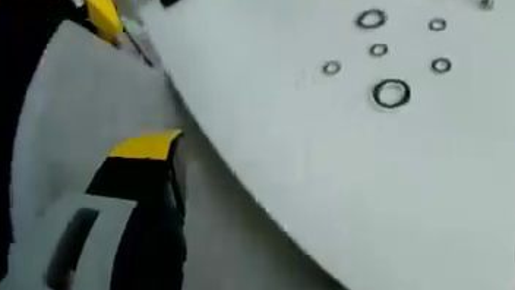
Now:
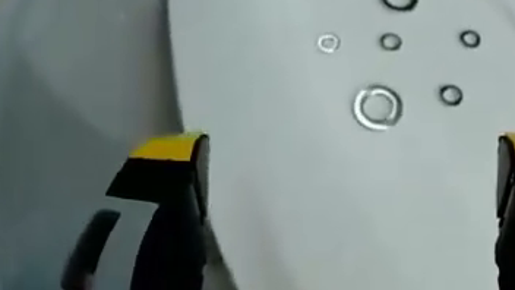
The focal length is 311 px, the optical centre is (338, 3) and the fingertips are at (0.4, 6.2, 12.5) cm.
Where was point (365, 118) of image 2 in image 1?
[383, 105]
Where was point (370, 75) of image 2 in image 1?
[374, 76]
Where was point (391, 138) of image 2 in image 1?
[408, 112]
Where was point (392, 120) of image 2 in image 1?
[405, 99]
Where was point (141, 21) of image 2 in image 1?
[156, 105]
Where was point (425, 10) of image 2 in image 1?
[394, 20]
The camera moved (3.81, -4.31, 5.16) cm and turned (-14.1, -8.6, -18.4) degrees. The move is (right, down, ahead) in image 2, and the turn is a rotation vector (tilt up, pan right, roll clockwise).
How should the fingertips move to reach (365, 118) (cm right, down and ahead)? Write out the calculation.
Same point in image 1: (383, 105)
Lens distortion: small
With the camera's turn undone = (383, 105) rotated by (14.1, 8.6, 18.4) degrees = (406, 44)
Shift in y = 44 - 118 = -74 px
Pixels from centre = 44 - 3 = 41 px
Depth = (focal length * move down - pixels from centre * move ahead) / shift = (311 * (-4.31) - 41 * 5.16) / (-74) = (-1340.41 - 211.56) / (-74) = -1551.97 / (-74) = 21.0 cm
Right of the camera ≈ 1.9 cm
Down from the camera ≈ 8.1 cm
Offset = (right, down, depth) - fingertips = (1.9, 8.1, 21.0) - (0.4, 6.2, 12.5) = (1.5, 1.9, 8.5) cm
Between the fingers? no
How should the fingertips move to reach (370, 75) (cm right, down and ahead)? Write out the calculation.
Same point in image 1: (374, 76)
Lens distortion: small
With the camera's turn undone = (374, 76) rotated by (14.1, 8.6, 18.4) degrees = (407, 15)
Shift in y = 15 - 75 = -60 px
Pixels from centre = 15 - 3 = 12 px
Depth = (focal length * move down - pixels from centre * move ahead) / shift = (311 * (-4.31) - 12 * 5.16) / (-60) = (-1340.41 - 61.92) / (-60) = -1402.33 / (-60) = 23.4 cm
Right of the camera = (x - centre x) * depth / focal length = (370 - 338) * 23.4 / 311 = 2.4 cm
Down from the camera = (y - centre y) * depth / focal length = (75 - 3) * 23.4 / 311 = 5.4 cm
Offset = (right, down, depth) - fingertips = (2.4, 5.4, 23.4) - (0.4, 6.2, 12.5) = (2.0, -0.8, 10.9) cm
Between the fingers? no
